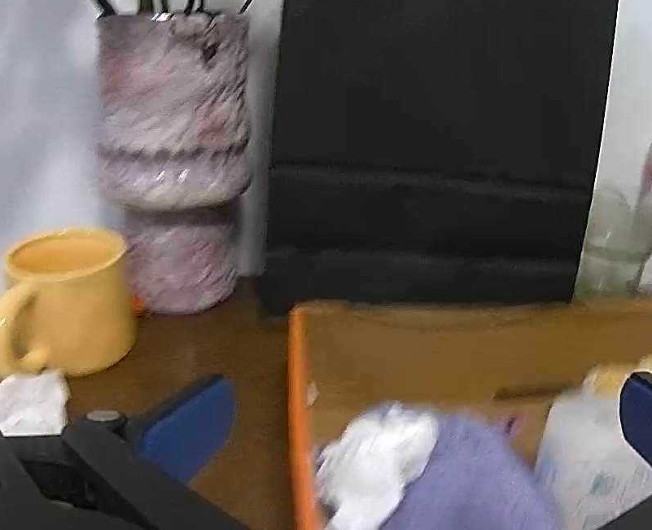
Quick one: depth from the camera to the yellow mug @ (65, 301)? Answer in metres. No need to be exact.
Depth: 0.39 m.
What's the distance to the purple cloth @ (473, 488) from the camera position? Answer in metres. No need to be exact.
About 0.27 m.
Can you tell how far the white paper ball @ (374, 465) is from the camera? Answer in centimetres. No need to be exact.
About 28 cm.
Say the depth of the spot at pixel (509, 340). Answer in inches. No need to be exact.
Around 15 in.
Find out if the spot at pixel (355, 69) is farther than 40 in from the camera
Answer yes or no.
No.
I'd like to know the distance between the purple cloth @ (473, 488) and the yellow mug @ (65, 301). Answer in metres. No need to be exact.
Somewhere around 0.28 m.
